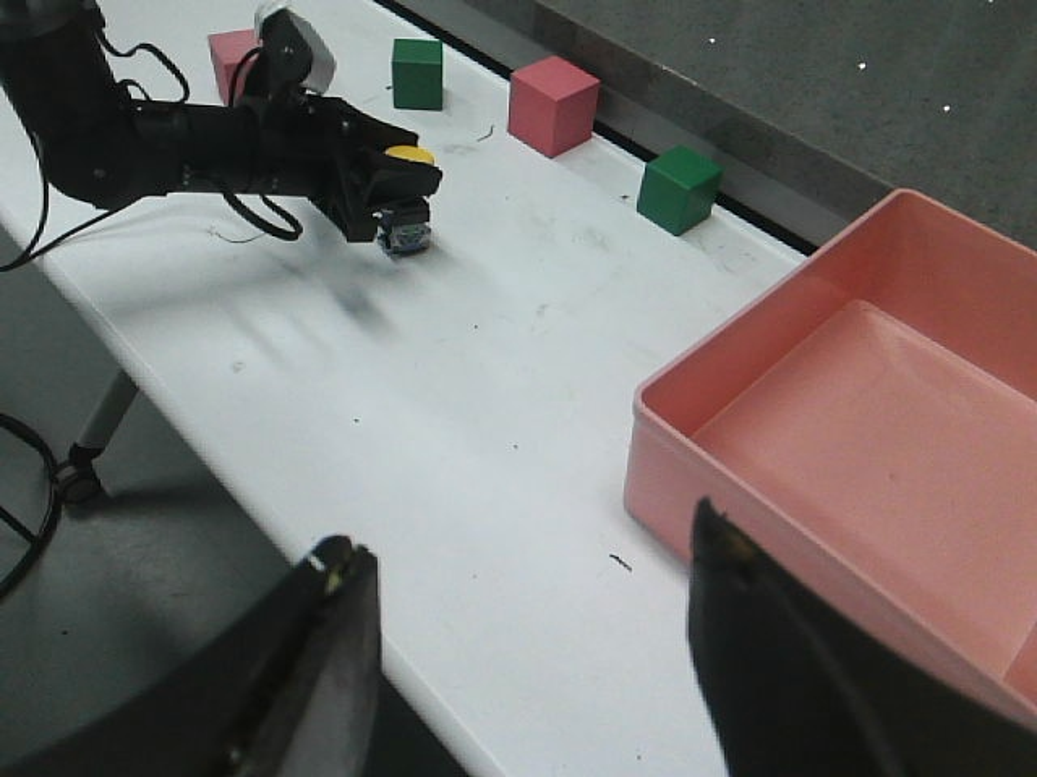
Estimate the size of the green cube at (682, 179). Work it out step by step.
Physical size ≈ 6.5 cm
Edge pixels: (660, 225), (695, 154)
Size in the image = sqrt((695 - 660)^2 + (225 - 154)^2) = 79 px
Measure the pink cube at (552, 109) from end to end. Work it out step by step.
Physical size ≈ 9.2 cm
Edge pixels: (550, 156), (556, 57)
Size in the image = sqrt((556 - 550)^2 + (156 - 57)^2) = 99 px
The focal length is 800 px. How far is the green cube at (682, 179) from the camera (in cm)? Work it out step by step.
Depth = focal length * physical size / size in the image = 800 * 6.5 / 79 = 65.8 cm
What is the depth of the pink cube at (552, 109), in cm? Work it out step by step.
Depth = focal length * physical size / size in the image = 800 * 9.2 / 99 = 74.3 cm
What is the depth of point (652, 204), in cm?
69.0
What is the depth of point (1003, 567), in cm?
49.2
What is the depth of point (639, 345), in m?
0.599
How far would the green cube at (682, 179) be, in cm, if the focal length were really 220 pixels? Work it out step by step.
Depth = focal length * physical size / size in the image = 220 * 6.5 / 79 = 18.1 cm
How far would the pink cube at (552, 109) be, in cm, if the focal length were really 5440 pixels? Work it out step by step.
Depth = focal length * physical size / size in the image = 5440 * 9.2 / 99 = 505.5 cm
